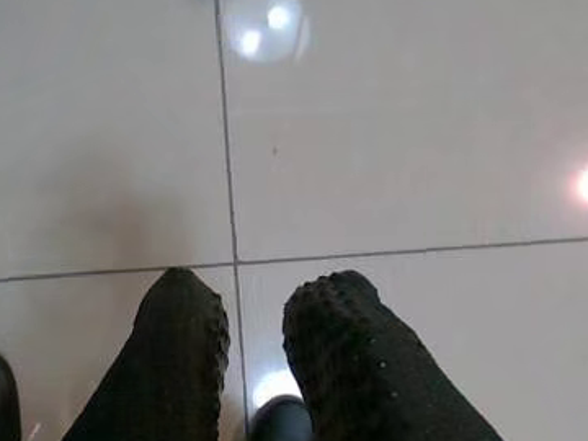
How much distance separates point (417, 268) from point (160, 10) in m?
0.378

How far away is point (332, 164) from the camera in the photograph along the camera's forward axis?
26.52 inches

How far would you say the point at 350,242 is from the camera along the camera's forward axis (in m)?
0.664

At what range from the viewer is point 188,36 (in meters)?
0.687

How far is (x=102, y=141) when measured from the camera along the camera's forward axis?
665mm

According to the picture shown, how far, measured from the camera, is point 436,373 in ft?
0.243

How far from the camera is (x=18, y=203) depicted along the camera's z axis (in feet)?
2.145

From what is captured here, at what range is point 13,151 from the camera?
662 millimetres

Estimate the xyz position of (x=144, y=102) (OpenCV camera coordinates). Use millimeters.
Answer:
(-157, -123, 675)

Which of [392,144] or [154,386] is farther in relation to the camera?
[392,144]

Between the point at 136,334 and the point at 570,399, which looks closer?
the point at 136,334

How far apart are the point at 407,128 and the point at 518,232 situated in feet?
0.494

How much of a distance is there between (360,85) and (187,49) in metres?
0.184

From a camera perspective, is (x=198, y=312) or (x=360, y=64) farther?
(x=360, y=64)

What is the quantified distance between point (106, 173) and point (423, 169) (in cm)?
32.2

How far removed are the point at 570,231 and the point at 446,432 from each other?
0.661m

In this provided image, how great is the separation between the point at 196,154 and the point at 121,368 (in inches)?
23.89

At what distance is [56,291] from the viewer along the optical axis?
2.110ft

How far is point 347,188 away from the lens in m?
0.671

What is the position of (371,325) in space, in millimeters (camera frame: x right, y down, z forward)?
(9, 13, 83)

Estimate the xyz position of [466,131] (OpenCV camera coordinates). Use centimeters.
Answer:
(17.1, -8.9, 68.7)
